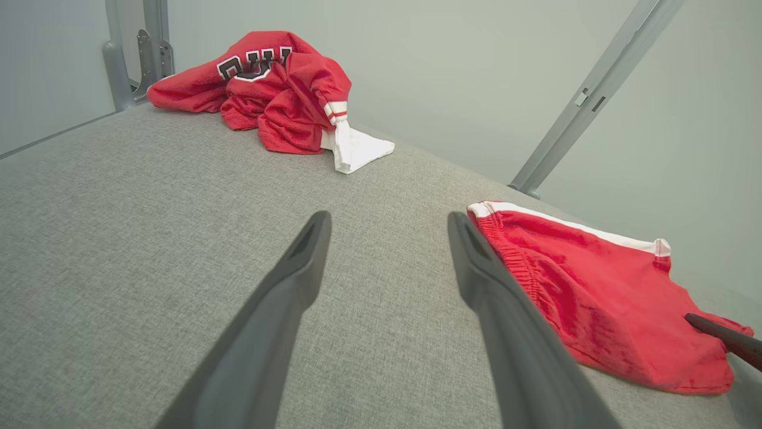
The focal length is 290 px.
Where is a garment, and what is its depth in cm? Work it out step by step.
Location: (276, 87)
Endpoints: (262, 141), (301, 39)
Size in pixels = √((301 - 262)² + (141 - 39)²) = 109 px
Physical size ≈ 11.5 cm
Distance = focal length · physical size / size in pixels = 290 · 11.5 / 109 = 30.6 cm
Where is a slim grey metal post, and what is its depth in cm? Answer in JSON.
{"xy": [649, 18], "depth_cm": 51.4}
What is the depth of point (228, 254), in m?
0.197
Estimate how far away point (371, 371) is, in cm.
17.0
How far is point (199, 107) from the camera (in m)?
0.316
